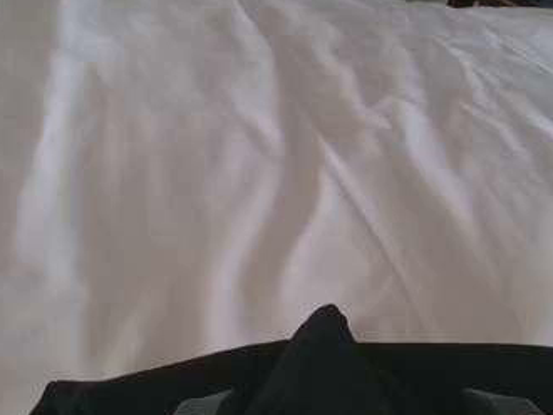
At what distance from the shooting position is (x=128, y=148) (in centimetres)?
46.0

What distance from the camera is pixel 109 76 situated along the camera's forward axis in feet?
1.85

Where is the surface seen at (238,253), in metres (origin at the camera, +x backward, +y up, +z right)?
(-0.393, -0.028, -0.022)

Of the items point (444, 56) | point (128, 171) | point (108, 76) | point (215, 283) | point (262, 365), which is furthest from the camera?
point (444, 56)

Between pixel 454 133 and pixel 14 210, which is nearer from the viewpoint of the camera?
pixel 14 210

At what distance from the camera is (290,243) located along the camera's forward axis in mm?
409

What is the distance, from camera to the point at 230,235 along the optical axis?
0.41 m

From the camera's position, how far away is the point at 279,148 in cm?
51.3

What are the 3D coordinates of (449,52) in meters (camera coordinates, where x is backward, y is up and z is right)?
(-1.063, 0.247, 0.278)

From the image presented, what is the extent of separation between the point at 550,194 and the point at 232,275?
0.32 m

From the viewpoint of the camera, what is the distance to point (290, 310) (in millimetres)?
352

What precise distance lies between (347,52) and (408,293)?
534mm

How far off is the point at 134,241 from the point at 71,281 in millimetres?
51

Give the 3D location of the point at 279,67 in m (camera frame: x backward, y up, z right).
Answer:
(-0.692, 0.142, 0.004)

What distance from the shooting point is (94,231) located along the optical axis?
378 mm

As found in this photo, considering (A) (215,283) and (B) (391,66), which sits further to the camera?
(B) (391,66)

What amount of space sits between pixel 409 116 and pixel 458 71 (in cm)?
33.0

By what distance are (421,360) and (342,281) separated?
88mm

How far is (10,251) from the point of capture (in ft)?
1.15

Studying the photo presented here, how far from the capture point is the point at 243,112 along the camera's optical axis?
1.818ft

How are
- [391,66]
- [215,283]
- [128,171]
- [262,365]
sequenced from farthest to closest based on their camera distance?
[391,66] > [128,171] > [215,283] > [262,365]

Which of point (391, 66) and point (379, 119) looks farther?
point (391, 66)

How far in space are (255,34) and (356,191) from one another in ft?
1.18
